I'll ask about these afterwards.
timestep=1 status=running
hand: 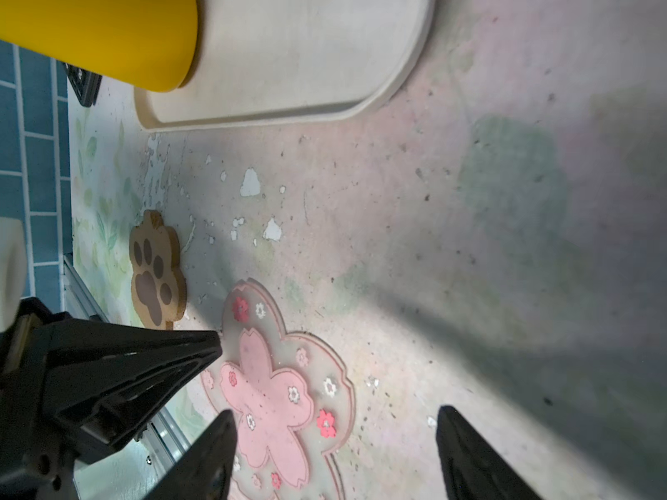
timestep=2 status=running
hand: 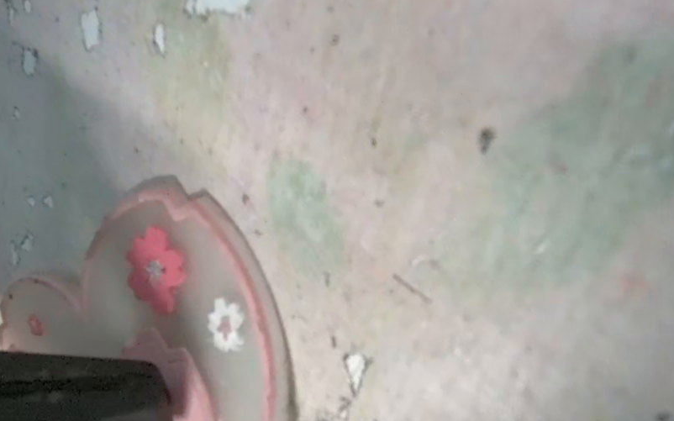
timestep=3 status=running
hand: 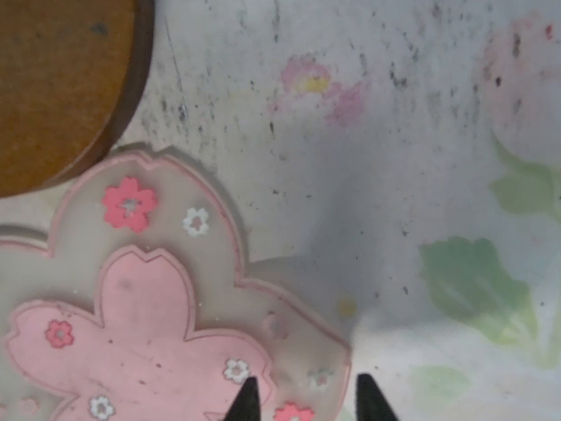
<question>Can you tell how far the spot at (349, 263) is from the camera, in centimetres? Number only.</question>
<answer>10.6</answer>
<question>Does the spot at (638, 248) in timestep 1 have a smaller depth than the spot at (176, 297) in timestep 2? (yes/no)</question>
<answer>Yes.</answer>
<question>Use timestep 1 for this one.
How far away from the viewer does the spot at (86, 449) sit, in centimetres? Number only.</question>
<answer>14.7</answer>
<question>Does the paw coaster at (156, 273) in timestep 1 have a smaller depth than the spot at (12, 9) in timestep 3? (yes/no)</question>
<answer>No.</answer>
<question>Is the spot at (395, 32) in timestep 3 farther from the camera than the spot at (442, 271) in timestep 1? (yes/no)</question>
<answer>No.</answer>
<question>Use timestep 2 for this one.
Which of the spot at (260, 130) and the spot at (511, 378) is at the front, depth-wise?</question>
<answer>spot at (511, 378)</answer>
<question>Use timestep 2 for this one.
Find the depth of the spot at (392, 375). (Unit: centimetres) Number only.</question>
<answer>8.4</answer>
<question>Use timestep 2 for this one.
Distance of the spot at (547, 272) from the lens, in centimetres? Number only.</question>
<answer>7.0</answer>
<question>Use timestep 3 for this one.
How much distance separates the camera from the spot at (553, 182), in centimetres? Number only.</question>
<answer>9.3</answer>
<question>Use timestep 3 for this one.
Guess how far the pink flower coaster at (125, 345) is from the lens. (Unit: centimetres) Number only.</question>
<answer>12.1</answer>
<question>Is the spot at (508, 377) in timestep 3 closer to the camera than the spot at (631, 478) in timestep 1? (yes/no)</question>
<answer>No.</answer>
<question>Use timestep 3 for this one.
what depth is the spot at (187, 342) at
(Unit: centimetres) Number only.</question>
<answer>11.8</answer>
